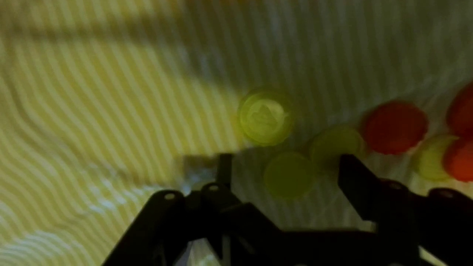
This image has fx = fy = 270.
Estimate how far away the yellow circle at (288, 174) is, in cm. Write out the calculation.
Real span ≈ 3.0 cm
Opposite edges: (264, 183), (312, 167)
Apparent span = √((312 - 264)² + (183 - 167)²) = 51 px
Distance = focal length · real span / apparent span = 270 · 3.0 / 51 = 15.9 cm
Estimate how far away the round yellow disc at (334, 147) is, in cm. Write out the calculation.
Real span ≈ 3.0 cm
Opposite edges: (312, 160), (360, 134)
Apparent span = √((360 - 312)² + (160 - 134)²) = 55 px
Distance = focal length · real span / apparent span = 270 · 3.0 / 55 = 14.7 cm
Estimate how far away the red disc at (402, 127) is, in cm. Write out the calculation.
Real span ≈ 3.3 cm
Opposite edges: (365, 127), (428, 127)
Apparent span = 428 - 365 = 63 px
Distance = focal length · real span / apparent span = 270 · 3.3 / 63 = 14.1 cm
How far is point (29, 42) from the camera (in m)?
0.140
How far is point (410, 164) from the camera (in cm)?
16.2
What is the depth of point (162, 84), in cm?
14.5
